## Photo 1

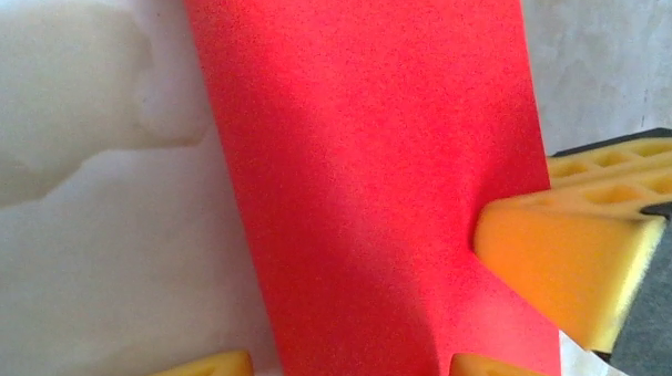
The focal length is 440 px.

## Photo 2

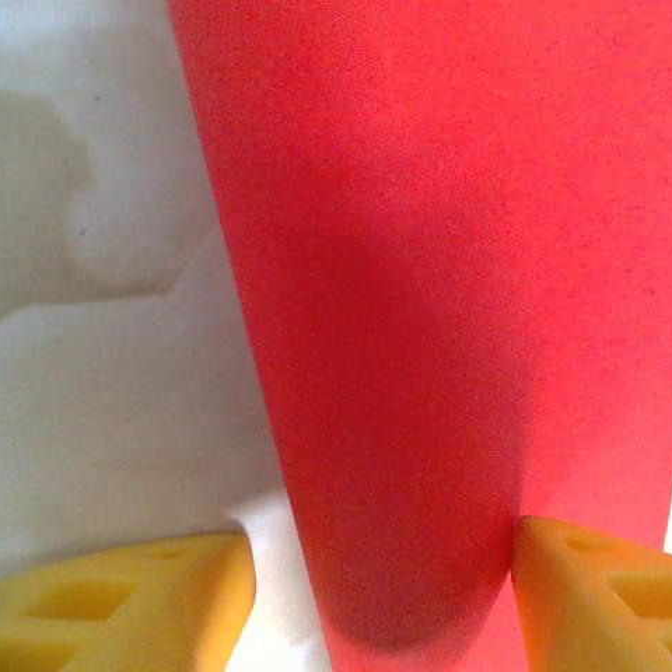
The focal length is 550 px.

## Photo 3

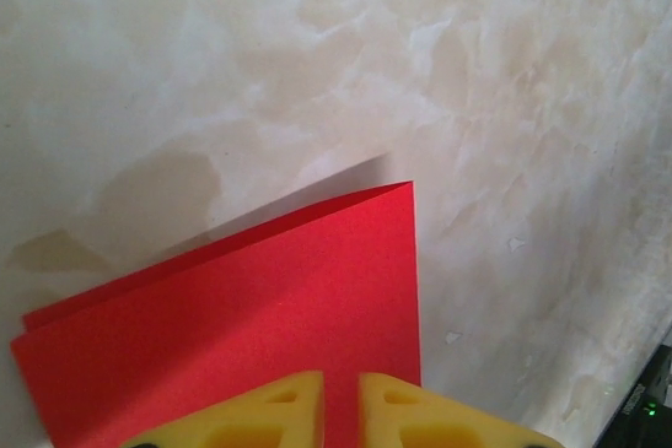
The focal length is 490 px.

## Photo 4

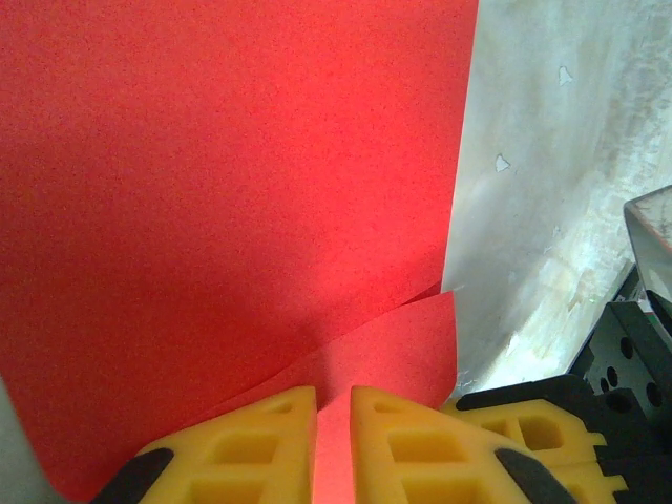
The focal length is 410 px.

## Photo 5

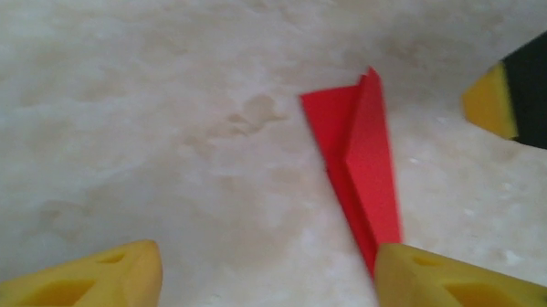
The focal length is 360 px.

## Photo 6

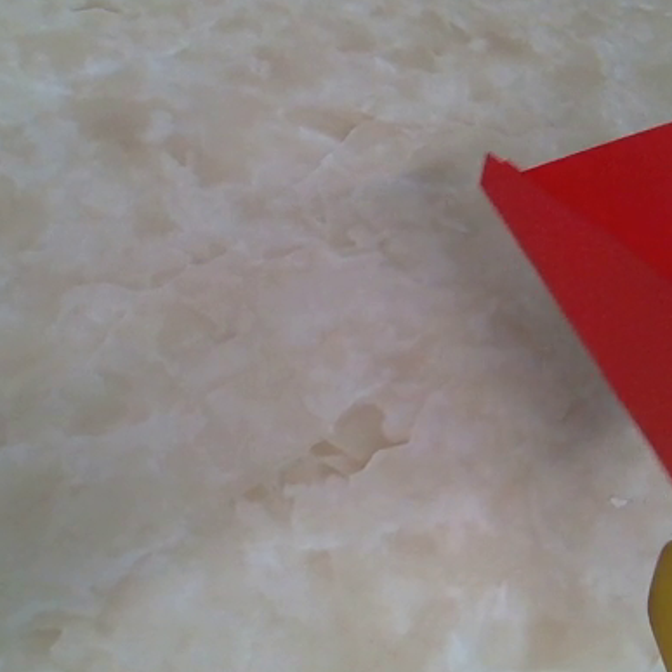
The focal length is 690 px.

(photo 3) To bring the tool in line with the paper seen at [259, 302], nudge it left.
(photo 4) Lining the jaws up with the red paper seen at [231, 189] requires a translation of 17 millimetres left and 52 millimetres up.
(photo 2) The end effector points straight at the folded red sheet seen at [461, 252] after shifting 11 millimetres right and 51 millimetres up.
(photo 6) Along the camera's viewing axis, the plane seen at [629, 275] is 234 millimetres out.
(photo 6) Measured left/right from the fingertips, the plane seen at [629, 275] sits 110 millimetres right.
